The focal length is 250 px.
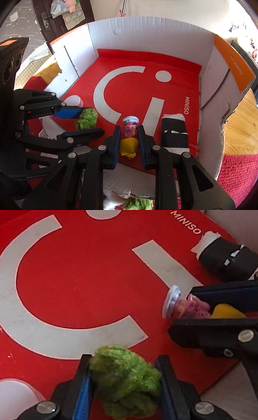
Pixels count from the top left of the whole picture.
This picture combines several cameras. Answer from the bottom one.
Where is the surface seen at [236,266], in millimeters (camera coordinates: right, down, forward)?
(70, -31, 147)

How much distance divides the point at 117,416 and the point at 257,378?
60 mm

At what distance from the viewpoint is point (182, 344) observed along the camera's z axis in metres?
0.13

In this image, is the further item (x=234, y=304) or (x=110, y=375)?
(x=234, y=304)

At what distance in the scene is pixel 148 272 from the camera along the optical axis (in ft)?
0.56

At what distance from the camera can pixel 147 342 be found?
5.66 inches

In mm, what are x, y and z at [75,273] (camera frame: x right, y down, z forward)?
(-37, -28, 167)

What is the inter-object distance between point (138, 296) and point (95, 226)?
0.255 ft

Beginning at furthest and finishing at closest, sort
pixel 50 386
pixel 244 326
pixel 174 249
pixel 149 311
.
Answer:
pixel 174 249, pixel 149 311, pixel 50 386, pixel 244 326

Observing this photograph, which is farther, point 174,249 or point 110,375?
point 174,249

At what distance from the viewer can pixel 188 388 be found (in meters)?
0.09

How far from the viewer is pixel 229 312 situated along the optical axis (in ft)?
0.42

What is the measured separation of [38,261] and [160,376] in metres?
0.12

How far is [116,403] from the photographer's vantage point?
101 mm

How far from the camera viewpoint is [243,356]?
3.77 inches

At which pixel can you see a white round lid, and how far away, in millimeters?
(7, 401), 106 millimeters

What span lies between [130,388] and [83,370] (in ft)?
0.07

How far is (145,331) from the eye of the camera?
148 millimetres

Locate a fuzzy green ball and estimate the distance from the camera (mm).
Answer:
[127,387], 98 mm
